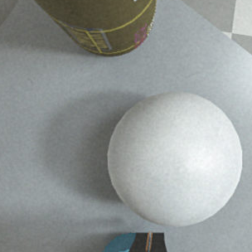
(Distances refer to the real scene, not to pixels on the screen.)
the point at [124, 45] / the point at [180, 9] distance: 4.9 cm
distance between the ball at [175, 159] and the point at [250, 216]: 9.9 cm
depth reading for the point at [101, 72]: 18.8 cm
more remote of the point at [124, 45] and the ball at [175, 159]: the point at [124, 45]
the point at [180, 9] z-depth: 18.3 cm
distance between the point at [101, 72] and the point at [128, 97]: 2.1 cm
depth reading for the point at [250, 216]: 18.6 cm
estimated depth of the point at [128, 97]: 18.8 cm
